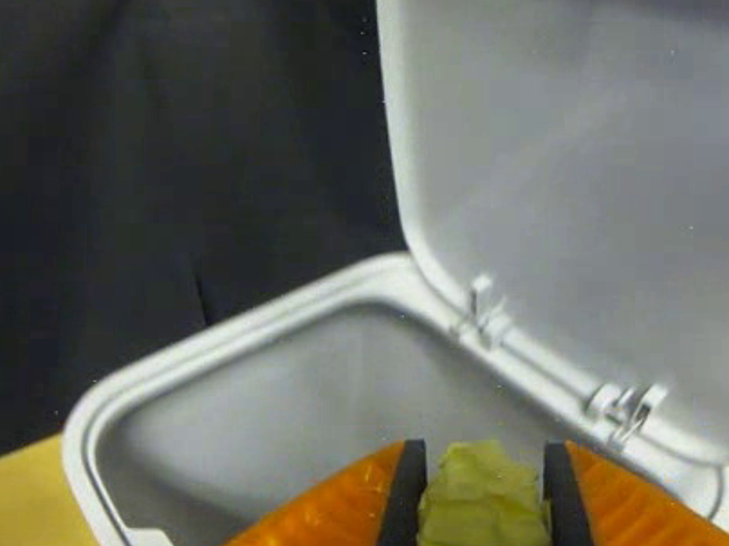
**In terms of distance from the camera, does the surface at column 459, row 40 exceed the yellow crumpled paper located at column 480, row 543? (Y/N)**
Y.

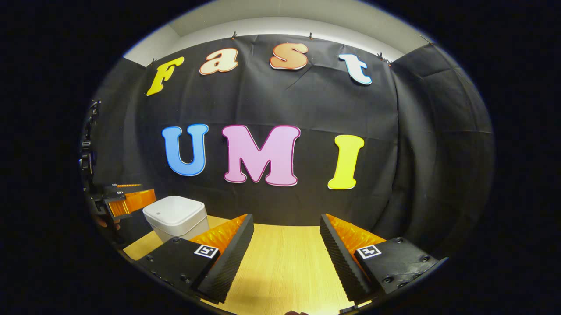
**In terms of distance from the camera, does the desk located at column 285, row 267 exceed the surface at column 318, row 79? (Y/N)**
N.

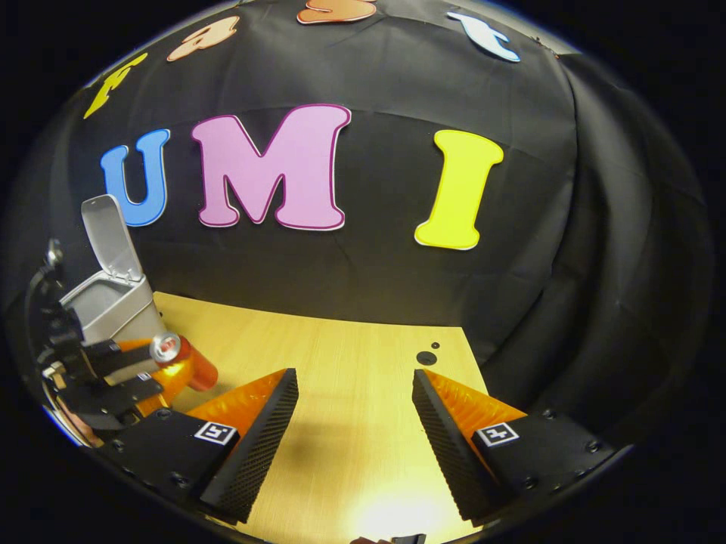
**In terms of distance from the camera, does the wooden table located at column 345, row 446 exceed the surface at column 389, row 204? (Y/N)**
N.

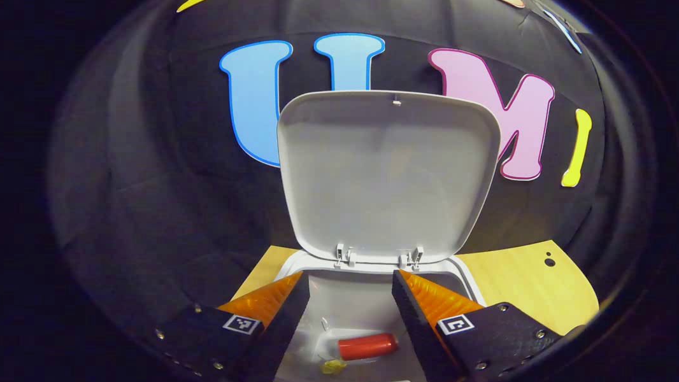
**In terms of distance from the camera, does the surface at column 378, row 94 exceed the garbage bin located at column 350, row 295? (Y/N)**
N.

